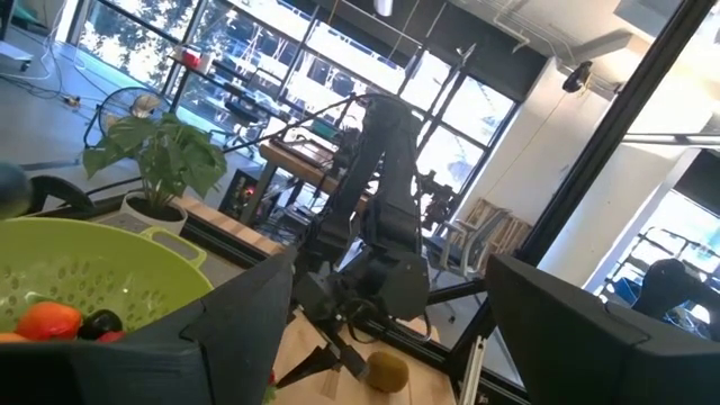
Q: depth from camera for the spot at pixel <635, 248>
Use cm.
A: It's 371.9 centimetres away.
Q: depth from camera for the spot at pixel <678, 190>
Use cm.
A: It's 367.5 centimetres away.
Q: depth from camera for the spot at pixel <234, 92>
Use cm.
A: It's 377.2 centimetres away.
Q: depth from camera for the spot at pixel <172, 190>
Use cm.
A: It's 52.3 centimetres away.
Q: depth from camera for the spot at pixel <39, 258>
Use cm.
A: It's 23.3 centimetres away.
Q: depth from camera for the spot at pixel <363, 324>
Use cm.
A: It's 71.4 centimetres away.
